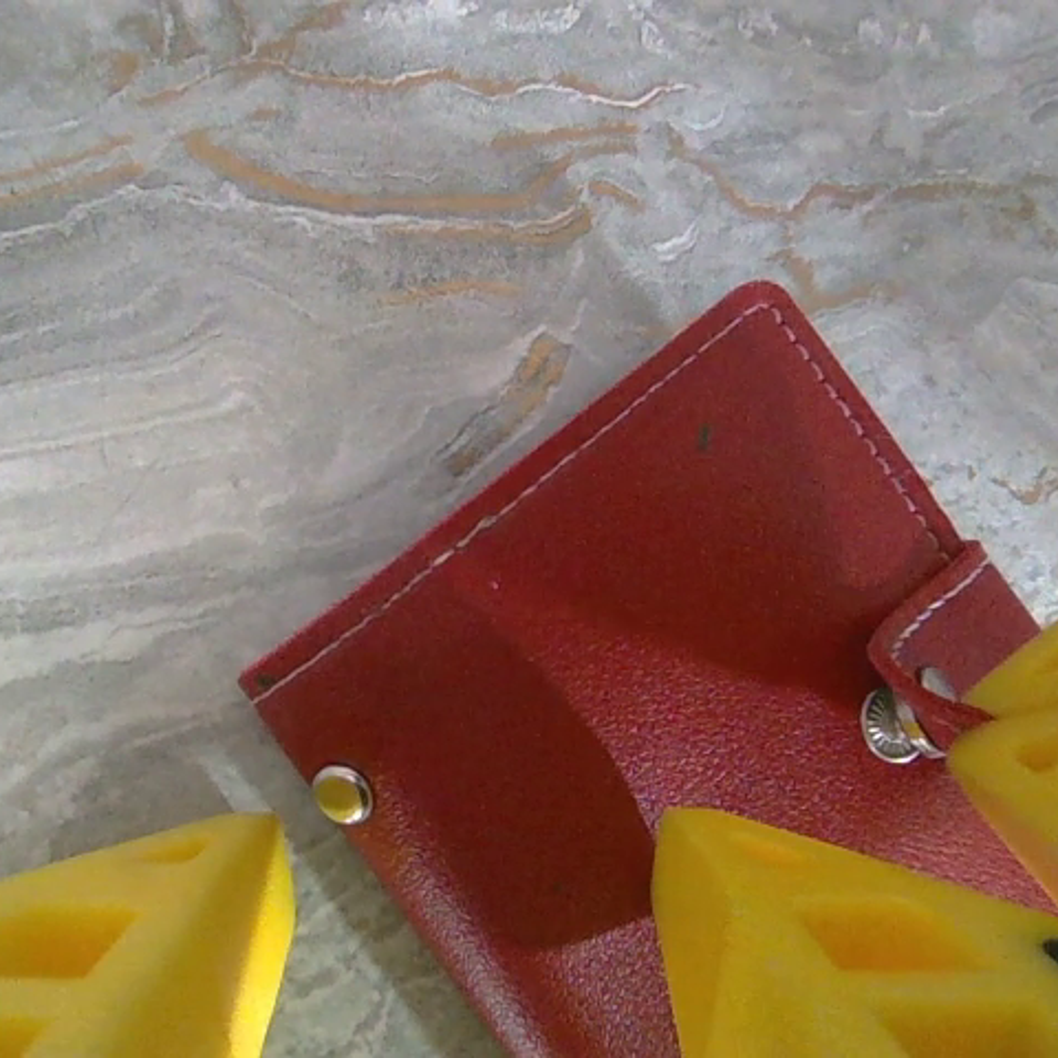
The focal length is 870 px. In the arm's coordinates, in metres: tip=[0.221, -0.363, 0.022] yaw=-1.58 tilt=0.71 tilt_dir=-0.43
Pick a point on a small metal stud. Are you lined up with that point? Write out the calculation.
Small metal stud: at (342, 792)
Spot straight below the gripper: (466, 855)
Error right in the image: about -0.014 m
Error up in the image: about 0.007 m
Image right, in the arm's axes = (cos(yaw), sin(yaw)) = (cos(-1.58), sin(-1.58)) = (-0.009, -1.000)
Image up, in the arm's axes = (-sin(yaw), cos(yaw)) = (1.000, -0.009)
Move = error right * image right + error up * image up = -0.014 * (-0.009, -1.000) + 0.007 * (1.000, -0.009) = (0.007, 0.014) m
Target = tip + move = (0.221, -0.363) + (0.007, 0.014) = (0.228, -0.349) m
Length of the move = sqrt(0.007^2 + 0.014^2) = 0.016 m
Lined up (within 0.02 m)? 0.016 < 0.02, so yes
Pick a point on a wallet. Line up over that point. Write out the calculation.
Wallet: at (660, 616)
Spot straight below the gripper: (466, 855)
Error right in the image: about 0.021 m
Error up in the image: about 0.025 m
Image right, in the arm's axes = (cos(yaw), sin(yaw)) = (cos(-1.58), sin(-1.58)) = (-0.009, -1.000)
Image up, in the arm's axes = (-sin(yaw), cos(yaw)) = (1.000, -0.009)
Move = error right * image right + error up * image up = 0.021 * (-0.009, -1.000) + 0.025 * (1.000, -0.009) = (0.025, -0.021) m
Target = tip + move = (0.221, -0.363) + (0.025, -0.021) = (0.246, -0.384) m
Length of the move = sqrt(0.025^2 + (-0.021)^2) = 0.033 m
Lined up already (within 0.02 m)? 0.033 >= 0.02, so no
